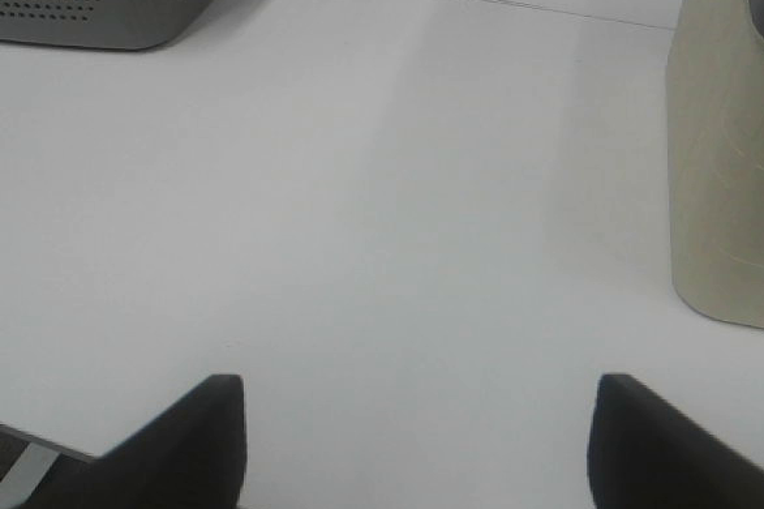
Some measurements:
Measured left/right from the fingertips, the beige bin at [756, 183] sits 17.7 centimetres to the right.
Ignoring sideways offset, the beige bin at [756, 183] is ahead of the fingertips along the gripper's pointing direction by 21.9 centimetres.
